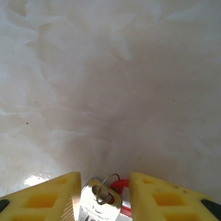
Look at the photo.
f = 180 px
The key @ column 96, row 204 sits 0.9 inches from the gripper's fingertips.
